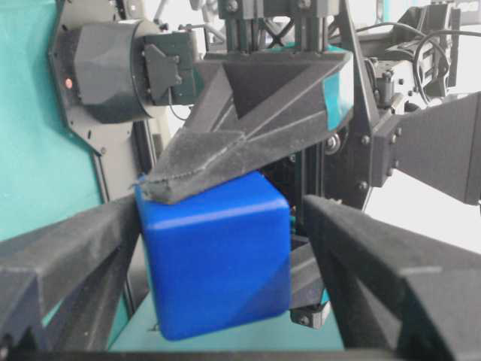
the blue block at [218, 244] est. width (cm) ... 3.8
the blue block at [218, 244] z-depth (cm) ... 12.8
